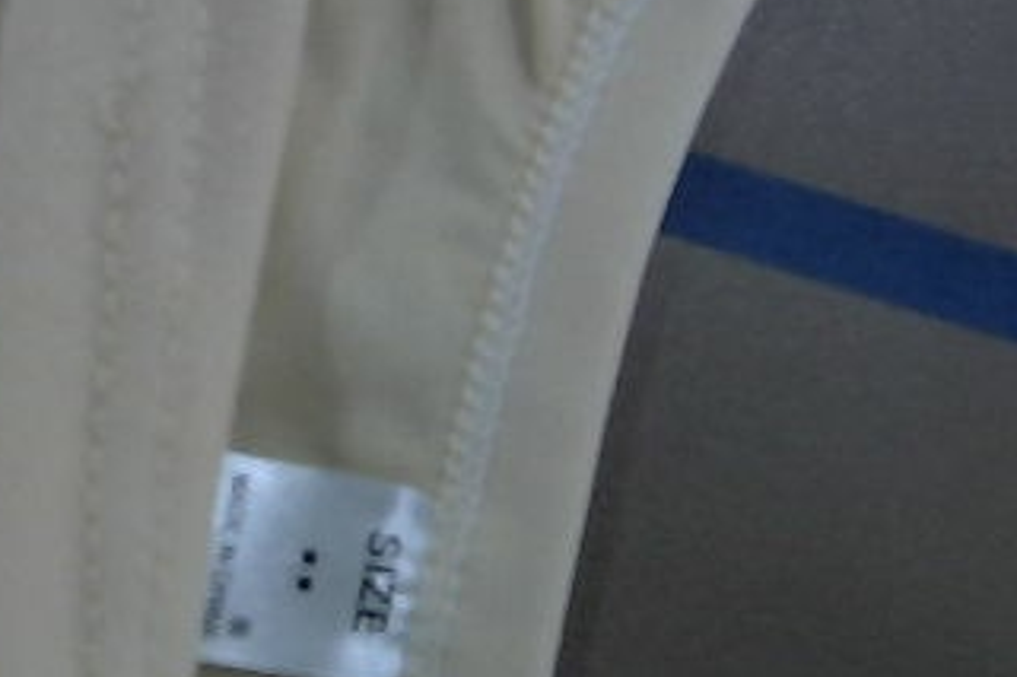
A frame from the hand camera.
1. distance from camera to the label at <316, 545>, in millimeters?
Approximately 147 mm.
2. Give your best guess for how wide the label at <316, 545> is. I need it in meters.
roughly 0.021 m
